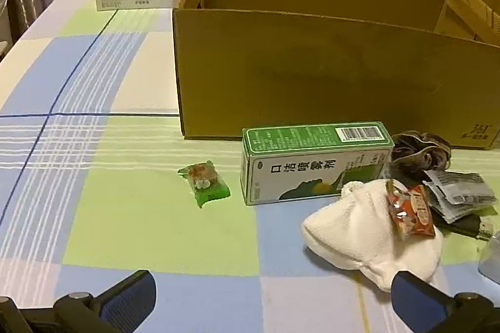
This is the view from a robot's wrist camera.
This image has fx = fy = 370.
What's the camera's distance to the green-and-white carton?
Answer:
0.266m.
What width must the gripper clear to close on the green-and-white carton?
Answer:
0.059m.
